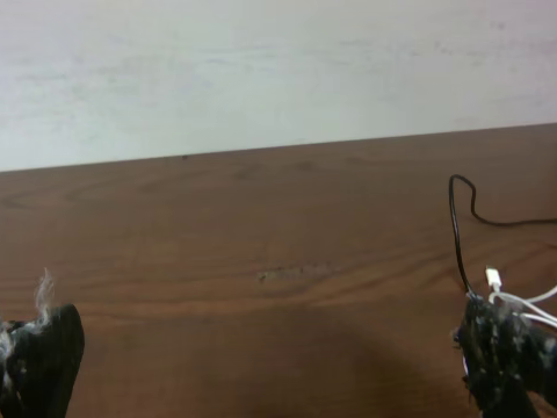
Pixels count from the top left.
[request] What's the depth to the surface at (x=29, y=96)? A rough figure will do. Don't use digits.
[reply] Fifty-two centimetres
[request] From the camera, how far is the surface at (x=267, y=396)? A rough figure will do. Don't use digits.
[reply] Twenty-six centimetres
[request] Tell me which of the surface at (x=51, y=182) and the surface at (x=453, y=382) sits nearer to the lens.
[reply] The surface at (x=453, y=382)
[request] Give me the range from the camera to the surface at (x=426, y=286). A rough figure will do. Don't use digits.
[reply] Thirty-four centimetres
[request] Tell me the distance between the camera and the surface at (x=489, y=298). A rough figure will do. Don't use digits.
[reply] Thirty-two centimetres
[request] Looking at this photo, what's the depth of the surface at (x=353, y=376)? A rough figure will do. Don't use digits.
[reply] Twenty-seven centimetres
[request] How distant is the surface at (x=51, y=182) from the surface at (x=426, y=286)? A rough figure will do. Don't use digits.
[reply] Fifty-two centimetres
[request] how far between the surface at (x=489, y=298) and the surface at (x=267, y=396)
A rough figure will do. Don't use digits.
[reply] Twenty centimetres
